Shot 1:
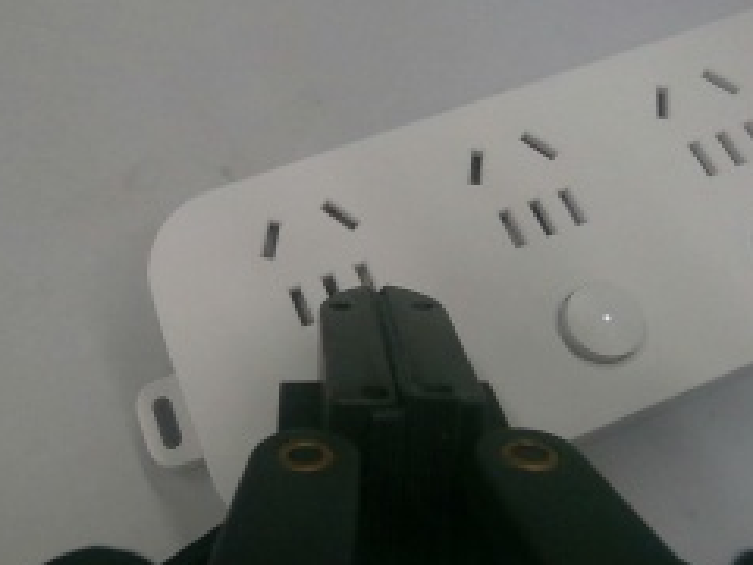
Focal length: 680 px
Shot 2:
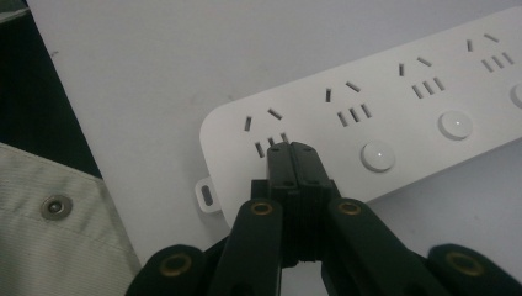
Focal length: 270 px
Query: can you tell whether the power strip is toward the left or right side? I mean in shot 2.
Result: Right.
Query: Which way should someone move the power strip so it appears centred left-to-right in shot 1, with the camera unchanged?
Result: Left.
